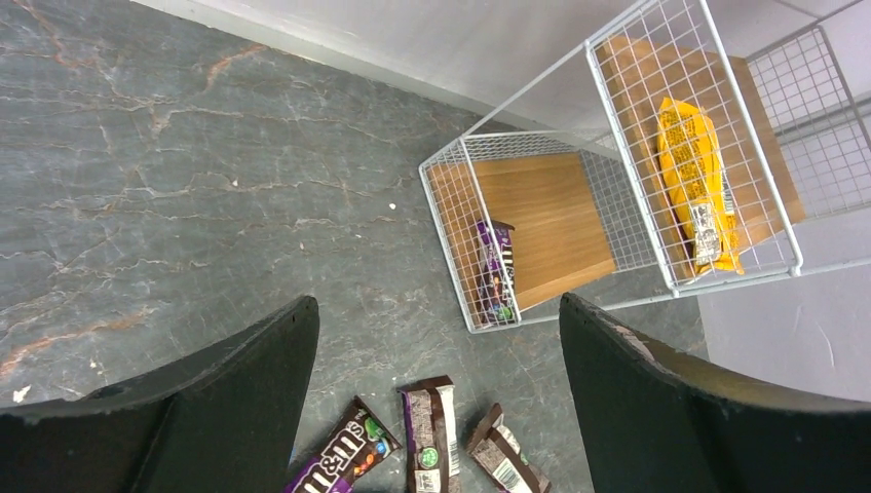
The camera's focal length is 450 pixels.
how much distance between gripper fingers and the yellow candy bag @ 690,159 9.1 in
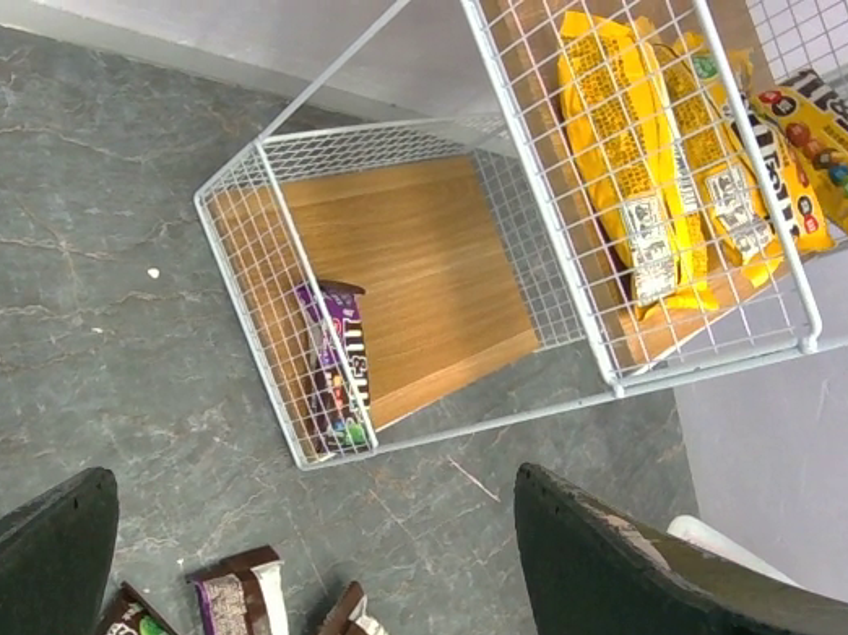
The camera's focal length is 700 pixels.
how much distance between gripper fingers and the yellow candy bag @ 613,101 8.8 in
